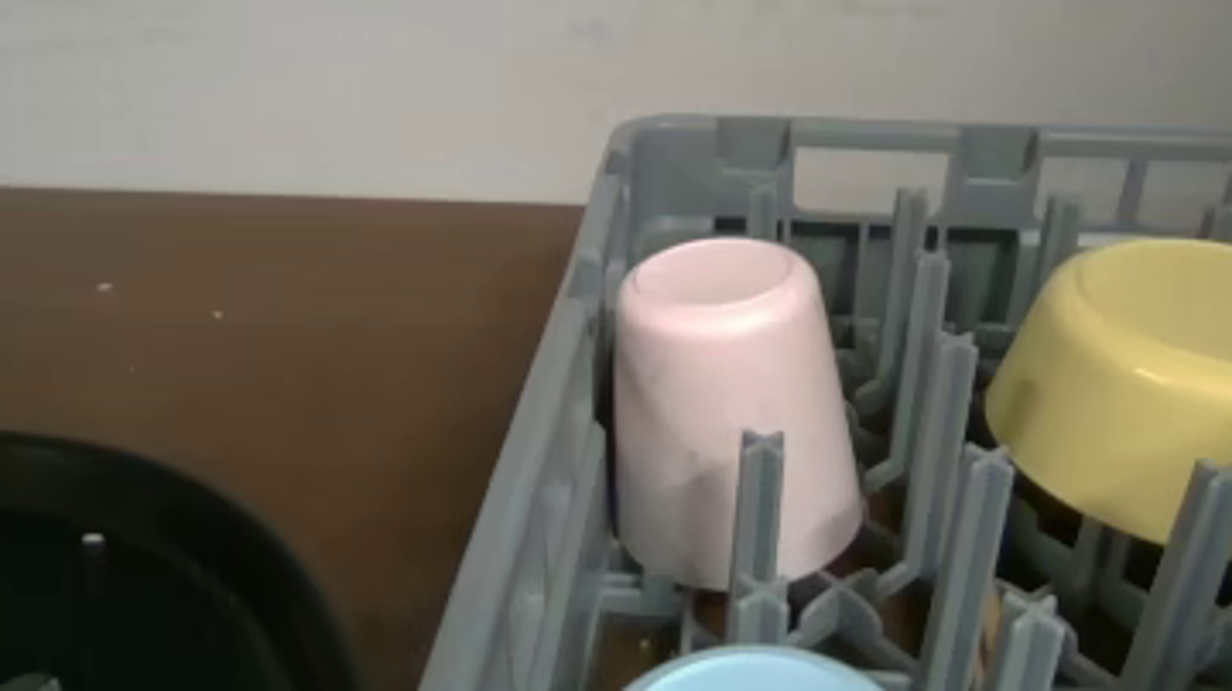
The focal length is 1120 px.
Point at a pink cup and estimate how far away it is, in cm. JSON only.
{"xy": [723, 347], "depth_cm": 29.7}
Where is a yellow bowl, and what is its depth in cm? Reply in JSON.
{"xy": [1196, 354], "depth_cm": 29.3}
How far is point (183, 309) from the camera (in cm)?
53.3
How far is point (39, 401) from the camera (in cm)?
46.5
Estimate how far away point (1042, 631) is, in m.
0.215
